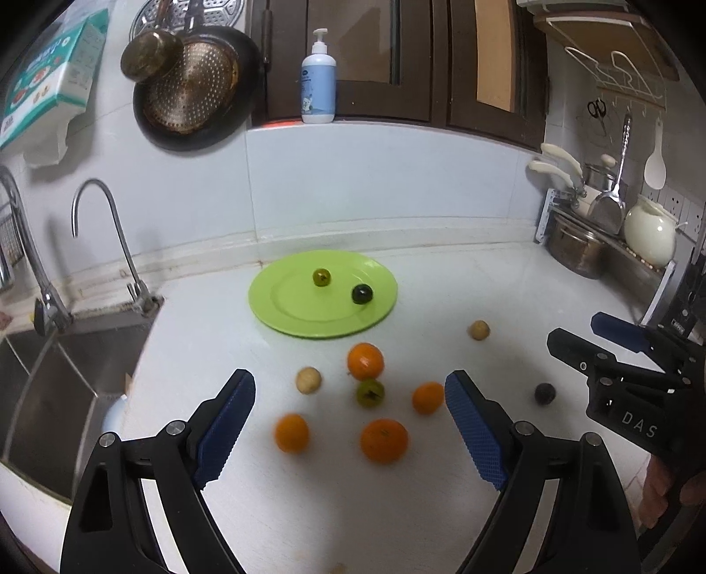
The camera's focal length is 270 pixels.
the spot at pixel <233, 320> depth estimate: 14.1 in.
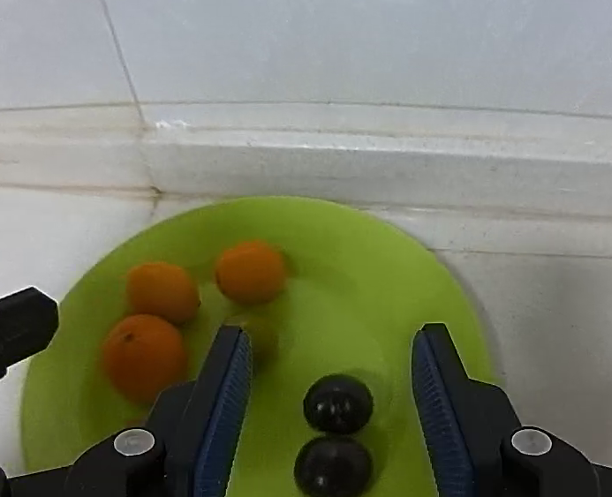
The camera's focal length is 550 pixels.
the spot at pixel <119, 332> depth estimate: 9.2 in.
